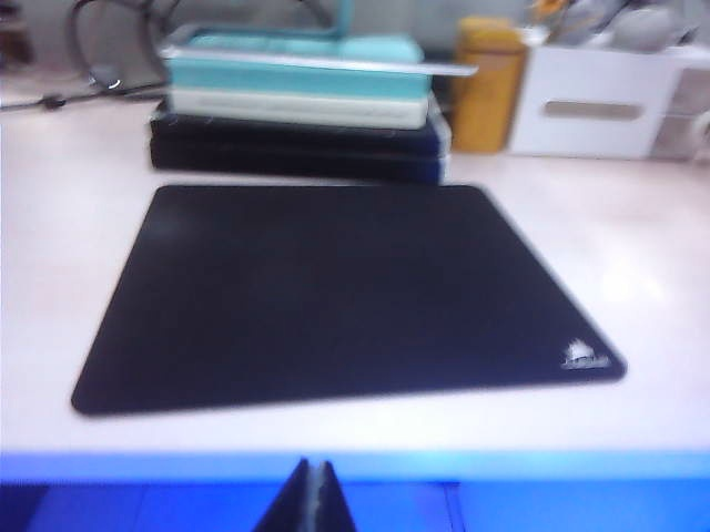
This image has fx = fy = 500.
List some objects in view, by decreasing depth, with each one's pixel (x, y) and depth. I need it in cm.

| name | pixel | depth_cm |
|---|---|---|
| black cable | [151, 17] | 65.2 |
| white drawer box | [572, 102] | 57.4 |
| orange container | [484, 102] | 56.5 |
| teal plastic container | [216, 73] | 48.8 |
| black mouse pad | [223, 295] | 33.8 |

